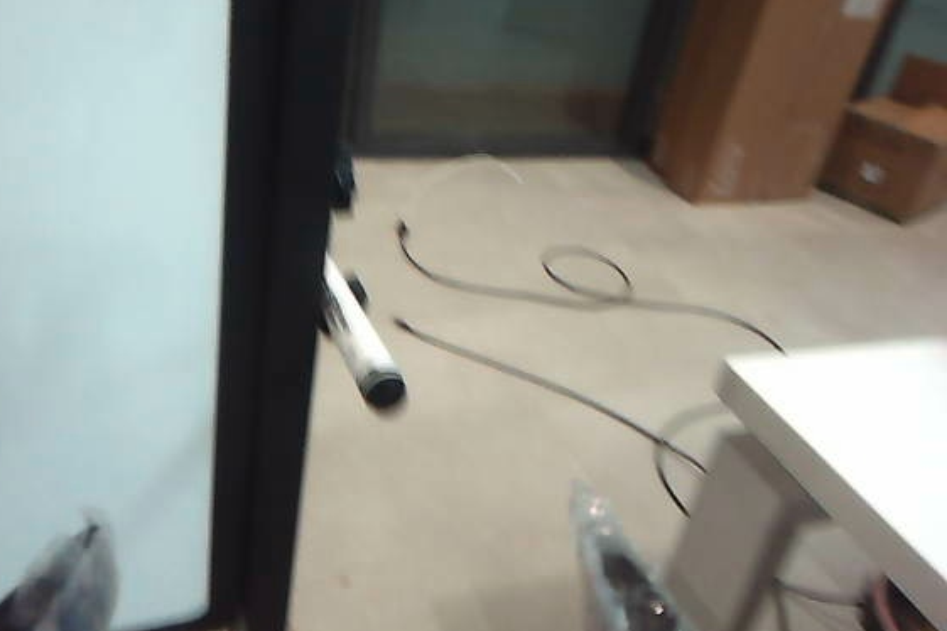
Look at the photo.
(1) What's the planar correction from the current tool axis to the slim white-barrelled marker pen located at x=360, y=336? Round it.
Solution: 1 inch left, then 4 inches down
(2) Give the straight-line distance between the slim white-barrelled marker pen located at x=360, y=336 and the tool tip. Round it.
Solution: 7 inches
